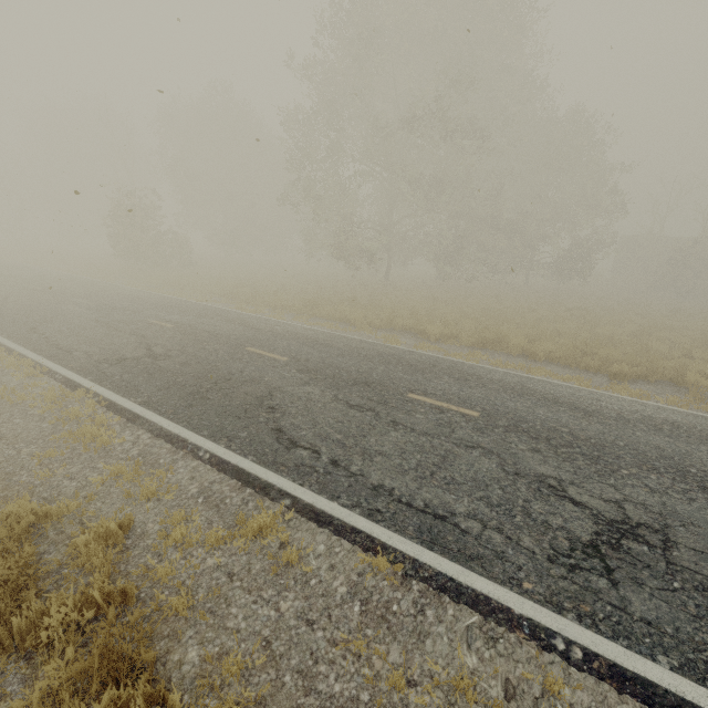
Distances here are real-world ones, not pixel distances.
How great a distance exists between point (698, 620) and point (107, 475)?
280 inches

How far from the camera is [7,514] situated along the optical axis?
395 cm

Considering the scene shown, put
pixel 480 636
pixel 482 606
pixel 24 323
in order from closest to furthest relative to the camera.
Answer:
pixel 480 636
pixel 482 606
pixel 24 323

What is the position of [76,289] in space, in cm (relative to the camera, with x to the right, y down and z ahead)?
(-1334, -312, 1705)

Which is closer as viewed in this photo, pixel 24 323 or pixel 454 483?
pixel 454 483

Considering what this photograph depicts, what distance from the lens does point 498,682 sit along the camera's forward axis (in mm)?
2965

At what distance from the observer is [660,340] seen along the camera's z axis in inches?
556

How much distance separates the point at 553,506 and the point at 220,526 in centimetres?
431

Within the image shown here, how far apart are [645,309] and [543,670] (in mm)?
25908

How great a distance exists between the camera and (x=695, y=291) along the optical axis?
2891cm

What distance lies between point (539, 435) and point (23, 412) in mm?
9517

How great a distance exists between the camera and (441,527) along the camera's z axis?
14.1 ft

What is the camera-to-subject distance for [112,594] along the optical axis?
130 inches

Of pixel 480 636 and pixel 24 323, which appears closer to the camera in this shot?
pixel 480 636

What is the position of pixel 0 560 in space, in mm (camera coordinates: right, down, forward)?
(-3066, 1789, 3070)

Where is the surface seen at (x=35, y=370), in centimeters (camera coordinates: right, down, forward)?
(-747, 38, 831)

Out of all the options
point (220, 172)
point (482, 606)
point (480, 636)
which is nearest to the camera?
point (480, 636)

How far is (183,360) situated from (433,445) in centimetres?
656

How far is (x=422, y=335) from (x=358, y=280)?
495 inches

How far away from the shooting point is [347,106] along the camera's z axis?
20750 millimetres

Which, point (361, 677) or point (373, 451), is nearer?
point (361, 677)
